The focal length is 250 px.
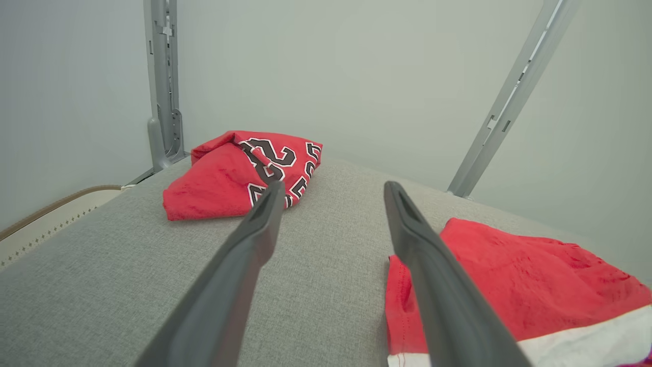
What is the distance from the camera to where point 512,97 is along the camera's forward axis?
25.64 inches

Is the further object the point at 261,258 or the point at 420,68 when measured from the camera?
the point at 420,68

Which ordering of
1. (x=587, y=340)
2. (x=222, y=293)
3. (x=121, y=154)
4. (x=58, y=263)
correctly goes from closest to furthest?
(x=222, y=293) < (x=587, y=340) < (x=58, y=263) < (x=121, y=154)

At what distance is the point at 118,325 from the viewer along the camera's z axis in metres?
0.185

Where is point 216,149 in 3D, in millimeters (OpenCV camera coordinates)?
(-146, -36, 331)

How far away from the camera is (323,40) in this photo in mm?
686

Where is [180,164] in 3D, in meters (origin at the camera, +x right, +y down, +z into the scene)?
(-0.240, -0.019, 0.406)

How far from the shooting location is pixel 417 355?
20.1 centimetres

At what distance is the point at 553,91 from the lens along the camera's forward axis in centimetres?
62.5

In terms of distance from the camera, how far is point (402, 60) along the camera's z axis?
0.668 m

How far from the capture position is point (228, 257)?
69 millimetres

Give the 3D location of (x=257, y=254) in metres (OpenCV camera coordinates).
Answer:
(-0.021, 0.024, 0.077)

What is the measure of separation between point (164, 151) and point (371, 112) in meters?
0.687

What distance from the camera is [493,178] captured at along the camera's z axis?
2.491 ft

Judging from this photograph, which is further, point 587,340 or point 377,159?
point 377,159

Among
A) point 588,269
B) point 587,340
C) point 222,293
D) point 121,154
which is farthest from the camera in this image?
point 121,154

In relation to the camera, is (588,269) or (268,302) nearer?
(268,302)

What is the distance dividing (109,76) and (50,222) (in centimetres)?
34.4

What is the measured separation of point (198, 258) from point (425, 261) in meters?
0.239

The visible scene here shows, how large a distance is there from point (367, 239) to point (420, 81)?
1.793 ft

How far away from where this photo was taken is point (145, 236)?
0.255 m

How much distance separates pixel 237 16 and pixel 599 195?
119.8cm

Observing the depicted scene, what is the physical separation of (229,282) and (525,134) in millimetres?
871
